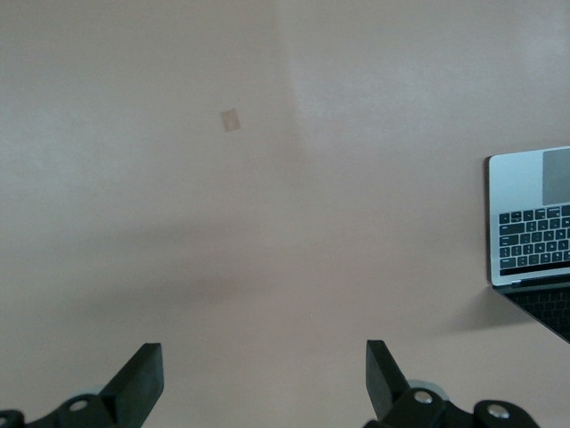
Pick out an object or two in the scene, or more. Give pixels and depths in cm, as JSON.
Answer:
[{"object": "laptop", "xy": [534, 218], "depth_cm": 53.7}]

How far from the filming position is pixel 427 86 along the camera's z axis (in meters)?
0.51

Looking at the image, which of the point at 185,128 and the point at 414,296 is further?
the point at 414,296

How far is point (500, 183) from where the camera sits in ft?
1.73

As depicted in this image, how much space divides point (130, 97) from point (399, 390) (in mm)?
523

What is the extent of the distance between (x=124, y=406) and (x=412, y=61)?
0.54 metres

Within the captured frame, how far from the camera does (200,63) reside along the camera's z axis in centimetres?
49.3

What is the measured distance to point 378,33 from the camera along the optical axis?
1.613ft

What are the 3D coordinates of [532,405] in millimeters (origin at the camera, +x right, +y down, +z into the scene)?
(428, 328, 601)

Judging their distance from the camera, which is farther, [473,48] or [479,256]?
[479,256]

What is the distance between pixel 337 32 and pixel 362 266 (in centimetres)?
35.0

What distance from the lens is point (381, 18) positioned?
0.49 metres

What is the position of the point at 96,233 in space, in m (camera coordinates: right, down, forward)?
(-0.296, 0.024, 0.532)

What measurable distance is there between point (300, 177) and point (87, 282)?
0.38 metres

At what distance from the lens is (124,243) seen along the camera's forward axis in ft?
1.76

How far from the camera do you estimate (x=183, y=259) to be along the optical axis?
541 millimetres

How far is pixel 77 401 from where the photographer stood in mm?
104

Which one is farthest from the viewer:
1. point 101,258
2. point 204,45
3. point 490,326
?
point 490,326
